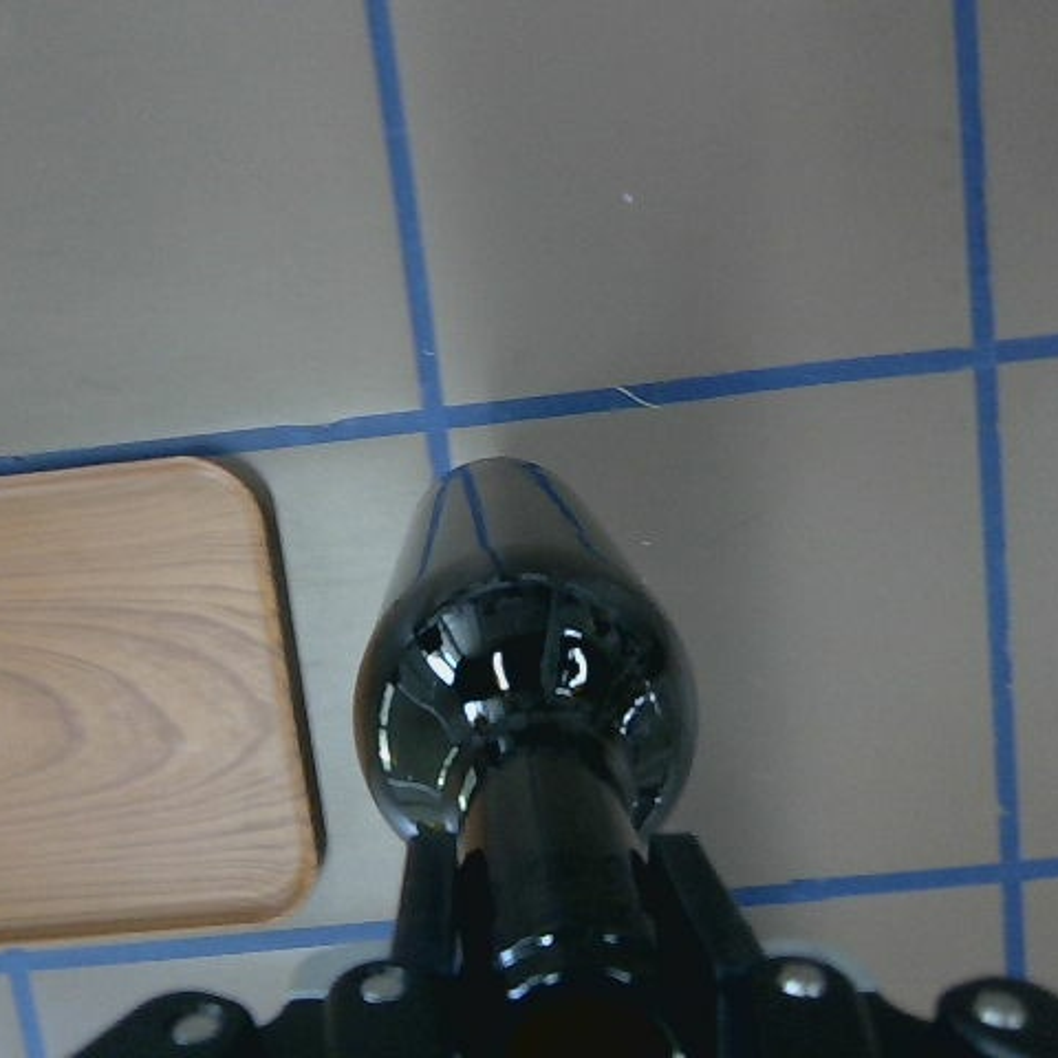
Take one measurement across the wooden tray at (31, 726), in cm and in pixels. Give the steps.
Physical size ≈ 22.8 cm
Edge pixels: (7, 479), (44, 940)
Size in pixels = sqrt((44 - 7)^2 + (940 - 479)^2) = 462 px
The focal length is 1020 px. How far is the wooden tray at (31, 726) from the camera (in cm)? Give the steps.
Depth = focal length * physical size / size in pixels = 1020 * 22.8 / 462 = 50.3 cm
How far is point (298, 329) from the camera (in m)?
0.456
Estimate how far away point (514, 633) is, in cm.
19.8
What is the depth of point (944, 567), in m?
0.461
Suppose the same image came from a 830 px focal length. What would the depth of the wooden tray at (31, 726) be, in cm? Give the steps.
Depth = focal length * physical size / size in pixels = 830 * 22.8 / 462 = 41.0 cm
